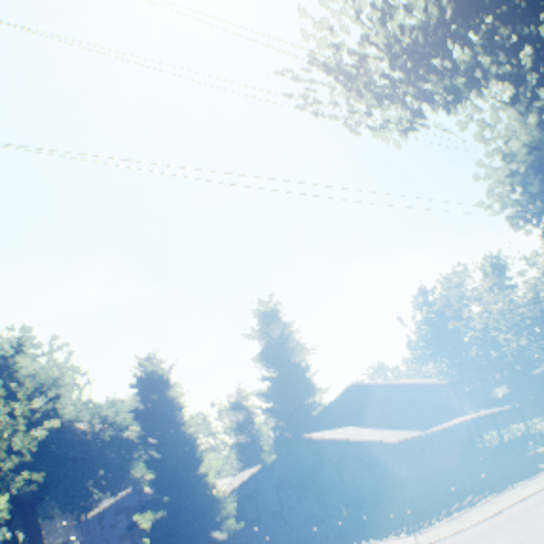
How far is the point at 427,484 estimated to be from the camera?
40029 mm

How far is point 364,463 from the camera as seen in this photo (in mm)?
37191

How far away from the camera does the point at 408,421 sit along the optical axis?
46.1m

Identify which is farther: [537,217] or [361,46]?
[537,217]

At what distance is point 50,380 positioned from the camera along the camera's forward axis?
73.4 m

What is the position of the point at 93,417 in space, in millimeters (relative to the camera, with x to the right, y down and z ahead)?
(-18715, 16270, 68858)

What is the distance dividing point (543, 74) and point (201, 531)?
1439 inches

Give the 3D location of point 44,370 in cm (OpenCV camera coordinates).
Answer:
(-2425, 1129, 7098)

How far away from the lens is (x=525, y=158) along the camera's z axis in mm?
16402

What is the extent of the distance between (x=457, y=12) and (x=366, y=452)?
3051 centimetres

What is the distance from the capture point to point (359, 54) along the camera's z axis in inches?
484

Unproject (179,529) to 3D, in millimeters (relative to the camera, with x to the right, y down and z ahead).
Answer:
(-5963, 17562, 41066)

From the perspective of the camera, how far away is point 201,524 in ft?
134

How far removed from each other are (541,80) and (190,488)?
37.0 meters

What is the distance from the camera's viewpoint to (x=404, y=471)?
38.8 meters

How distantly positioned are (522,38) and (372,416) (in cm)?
3998

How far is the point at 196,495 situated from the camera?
41430 mm

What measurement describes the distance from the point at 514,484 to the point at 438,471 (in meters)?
10.9

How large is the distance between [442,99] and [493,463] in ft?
109
